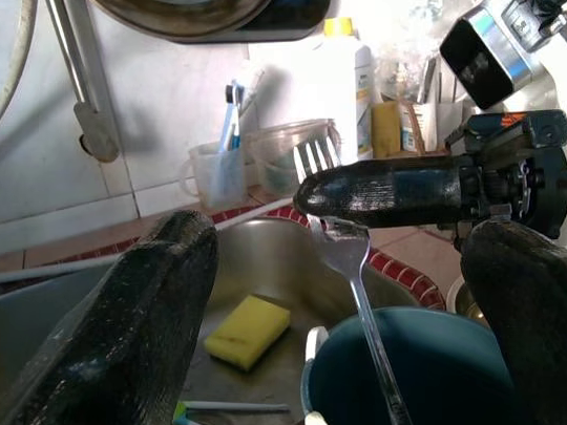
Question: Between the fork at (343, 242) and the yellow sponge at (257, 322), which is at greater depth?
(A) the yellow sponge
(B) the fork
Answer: A

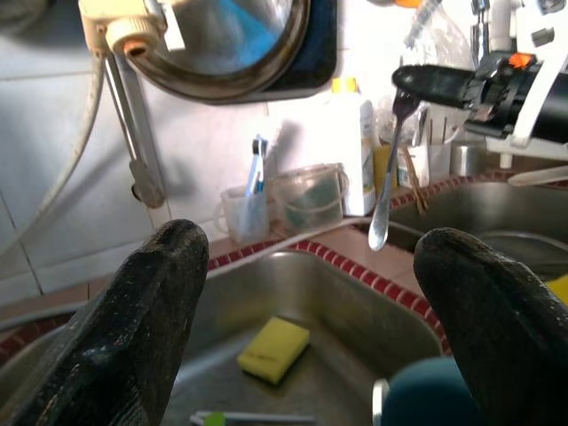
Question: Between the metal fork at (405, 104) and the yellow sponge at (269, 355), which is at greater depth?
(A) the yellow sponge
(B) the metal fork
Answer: A

